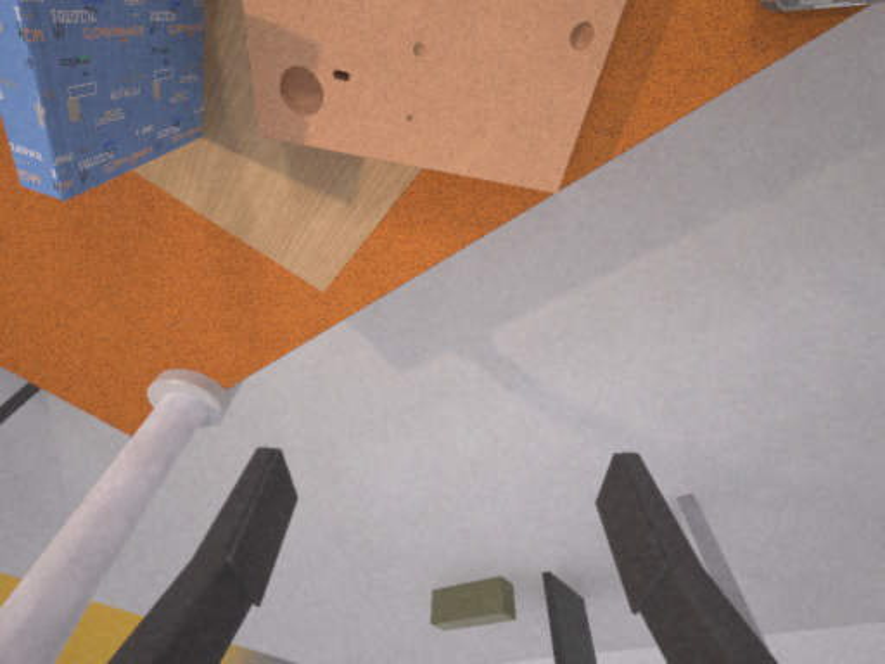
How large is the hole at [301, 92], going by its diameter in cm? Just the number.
2.7
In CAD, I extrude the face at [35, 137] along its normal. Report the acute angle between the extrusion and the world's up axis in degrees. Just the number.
0
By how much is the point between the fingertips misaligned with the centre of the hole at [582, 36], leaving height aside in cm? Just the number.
11.6
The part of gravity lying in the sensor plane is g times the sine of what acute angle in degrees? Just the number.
39
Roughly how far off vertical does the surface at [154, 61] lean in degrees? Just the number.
0
